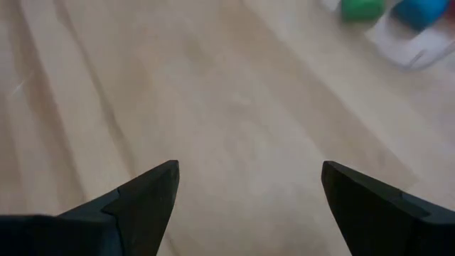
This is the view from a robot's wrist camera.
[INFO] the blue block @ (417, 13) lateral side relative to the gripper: right
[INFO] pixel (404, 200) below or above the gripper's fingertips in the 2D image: below
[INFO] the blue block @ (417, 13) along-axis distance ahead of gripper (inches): 6
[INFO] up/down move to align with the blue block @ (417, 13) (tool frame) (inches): up by 3
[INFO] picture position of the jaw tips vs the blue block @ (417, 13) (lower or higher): lower
